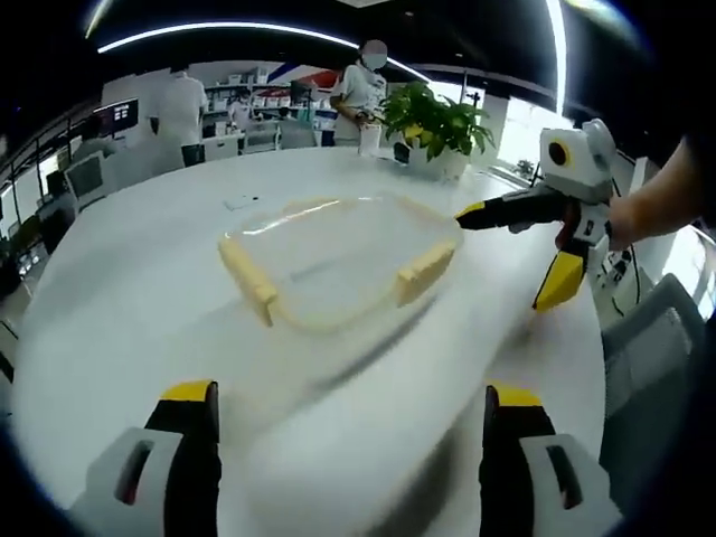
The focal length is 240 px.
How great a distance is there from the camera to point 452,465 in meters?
0.10

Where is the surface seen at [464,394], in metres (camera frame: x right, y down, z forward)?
(0.079, 0.084, 0.142)

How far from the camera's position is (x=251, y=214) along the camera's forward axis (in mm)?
333

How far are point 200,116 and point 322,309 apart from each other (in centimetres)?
274.9

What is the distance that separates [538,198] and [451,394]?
0.682 feet

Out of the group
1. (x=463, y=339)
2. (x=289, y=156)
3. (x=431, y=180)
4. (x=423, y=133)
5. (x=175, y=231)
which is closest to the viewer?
(x=463, y=339)

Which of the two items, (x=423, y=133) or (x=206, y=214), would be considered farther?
(x=423, y=133)

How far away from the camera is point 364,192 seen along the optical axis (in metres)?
0.47

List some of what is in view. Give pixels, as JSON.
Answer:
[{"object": "white table", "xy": [124, 302]}]

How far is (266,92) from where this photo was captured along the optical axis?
383.6 centimetres

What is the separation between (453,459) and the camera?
4.06 inches

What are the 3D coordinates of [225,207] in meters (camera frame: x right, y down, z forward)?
(-0.220, -0.119, 0.349)

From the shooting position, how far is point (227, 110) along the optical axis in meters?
3.81

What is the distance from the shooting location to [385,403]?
0.14 meters

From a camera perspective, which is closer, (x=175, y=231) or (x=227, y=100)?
(x=175, y=231)

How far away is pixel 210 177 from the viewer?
20.34 inches

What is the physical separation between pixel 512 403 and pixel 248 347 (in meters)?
0.17

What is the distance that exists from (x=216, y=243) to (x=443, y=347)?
276 mm
